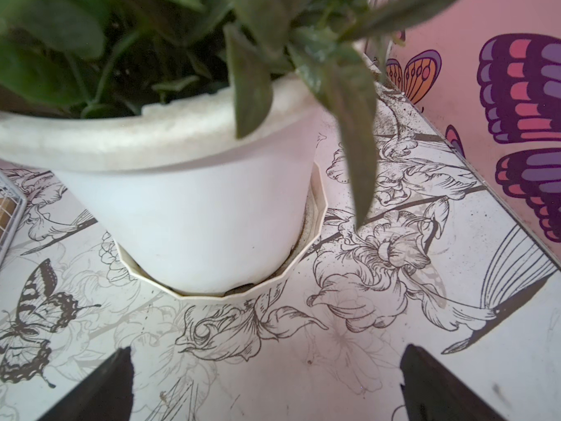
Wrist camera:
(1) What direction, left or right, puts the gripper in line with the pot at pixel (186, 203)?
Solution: The side of the gripper that the pot at pixel (186, 203) is on is the left.
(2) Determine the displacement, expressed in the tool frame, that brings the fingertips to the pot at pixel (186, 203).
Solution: The fingertips will meet the pot at pixel (186, 203) after a gripper-frame move of 3.0 centimeters to the left, 4.4 centimeters up and 2.7 centimeters forward.
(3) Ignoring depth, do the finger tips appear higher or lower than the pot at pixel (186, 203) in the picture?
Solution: The finger tips are lower in the picture.
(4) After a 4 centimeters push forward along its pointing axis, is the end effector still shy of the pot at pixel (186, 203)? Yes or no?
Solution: no
